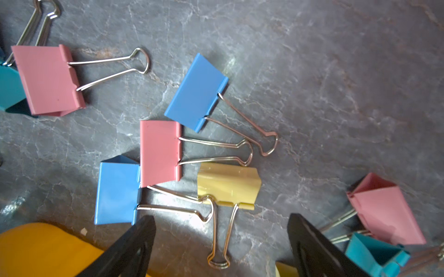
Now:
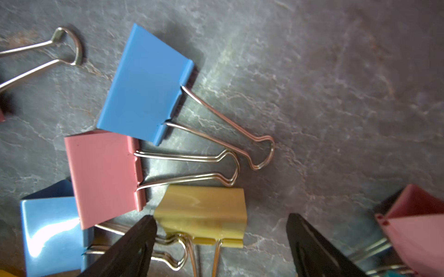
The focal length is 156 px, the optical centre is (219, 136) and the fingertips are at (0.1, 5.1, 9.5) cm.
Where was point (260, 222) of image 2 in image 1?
[265, 196]
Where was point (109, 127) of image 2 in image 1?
[173, 116]
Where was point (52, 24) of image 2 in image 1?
[130, 45]
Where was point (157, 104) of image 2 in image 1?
[201, 104]
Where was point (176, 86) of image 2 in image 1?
[215, 94]
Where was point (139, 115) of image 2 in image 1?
[190, 110]
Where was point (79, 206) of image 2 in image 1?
[142, 170]
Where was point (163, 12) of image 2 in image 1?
[209, 44]
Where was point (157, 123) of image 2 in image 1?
[200, 117]
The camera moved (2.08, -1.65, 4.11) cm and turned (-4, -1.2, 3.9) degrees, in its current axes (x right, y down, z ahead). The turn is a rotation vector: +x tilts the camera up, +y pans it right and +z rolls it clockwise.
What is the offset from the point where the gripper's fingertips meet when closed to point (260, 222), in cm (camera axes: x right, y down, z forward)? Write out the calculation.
Match in image 1: (265, 196)
Lens distortion: small
Without the rotation = (265, 196) rotated by (4, 1.2, -3.9) degrees = (271, 181)
Parallax in y = 181 − 222 = -41 px
Pixels from centre = 181 − 136 = 45 px
Depth = (focal length × move down − pixels from centre × move ahead) ÷ parallax = (156 × (-1.65) − 45 × 4.11) ÷ (-41) = (-257.4 − 184.95) ÷ (-41) = -442.35 ÷ (-41) = 10.8 cm
Right of the camera ≈ 2.9 cm
Down from the camera ≈ 5.6 cm
From the fingertips = (right, down, depth) − fingertips = (2.9, 5.6, 10.8) − (0.1, 5.1, 9.5) = (2.8, 0.5, 1.3) cm
Between the fingers? maybe
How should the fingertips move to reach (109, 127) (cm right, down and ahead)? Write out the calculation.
Match in image 1: (173, 116)
Lens distortion: small
Without the rotation = (173, 116) rotated by (4, 1.2, -3.9) degrees = (174, 108)
Parallax in x = 174 − 109 = 65 px
Pixels from centre = 174 − 219 = -45 px
Depth = (focal length × move right − pixels from centre × move ahead) ÷ parallax = (156 × 2.08 − (-45) × 4.11) ÷ 65 = (324.48 − (-184.95)) ÷ 65 = 509.43 ÷ 65 = 7.8 cm
Right of the camera = (x − centre x) × depth ÷ focal length = (109 − 219) × 7.8 ÷ 156 = -5.5 cm
Down from the camera = (y − centre y) × depth ÷ focal length = (127 − 136) × 7.8 ÷ 156 = -0.5 cm
From the fingertips = (right, down, depth) − fingertips = (-5.5, -0.5, 7.8) − (0.1, 5.1, 9.5) = (-5.6, -5.6, -1.7) cm
Between the fingers? no
